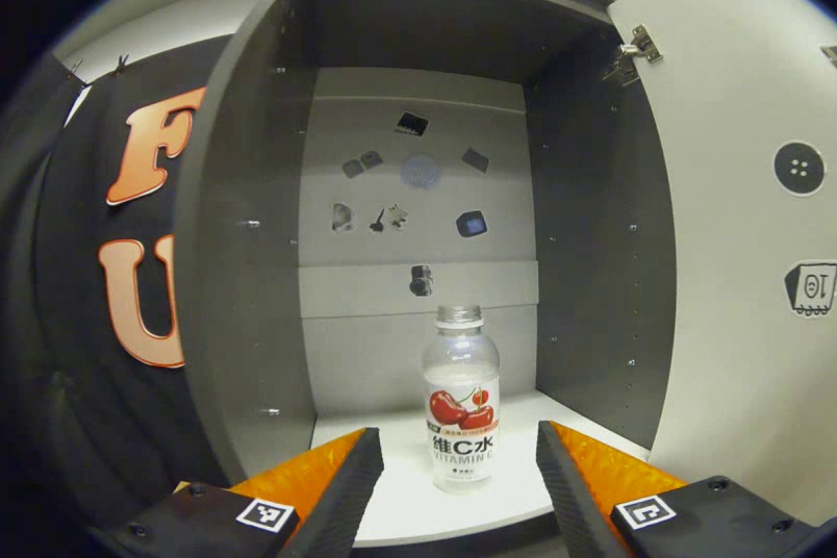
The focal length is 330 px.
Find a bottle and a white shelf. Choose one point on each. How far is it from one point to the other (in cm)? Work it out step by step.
Bottle: at (460, 398), depth ≈ 23.9 cm
White shelf: at (416, 515), depth ≈ 22.0 cm
Difference in the image plane ≈ 13.5 cm
Depth difference = 23.9 − 22.0 = 1.9 cm
Distance = √(difference in the image plane² + depth difference²) = √(13.5² + 1.9²) = 13.6 cm
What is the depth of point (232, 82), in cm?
12.7
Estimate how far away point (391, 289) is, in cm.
45.3
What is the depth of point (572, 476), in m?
0.095
